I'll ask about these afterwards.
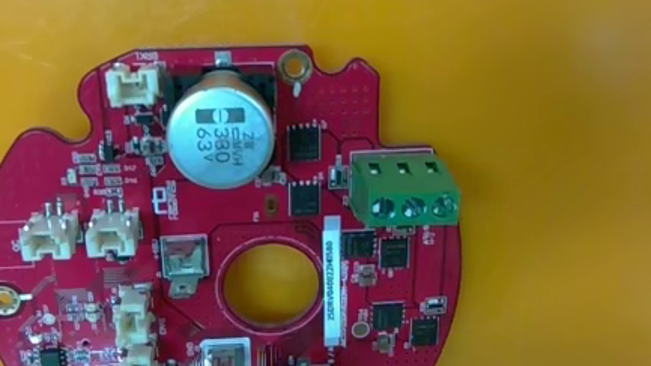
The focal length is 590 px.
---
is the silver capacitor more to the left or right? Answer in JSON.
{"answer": "left"}

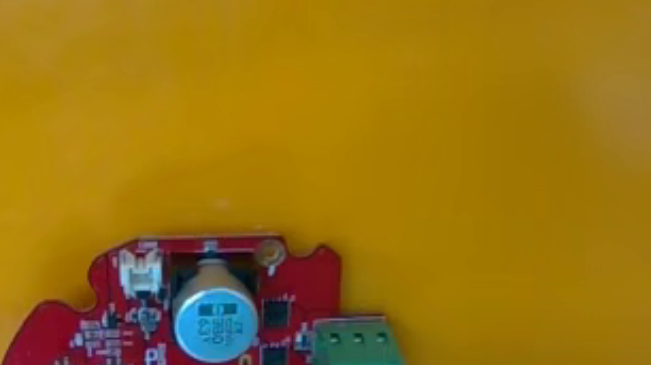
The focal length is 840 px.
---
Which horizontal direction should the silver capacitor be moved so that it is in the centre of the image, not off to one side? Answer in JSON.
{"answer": "right"}

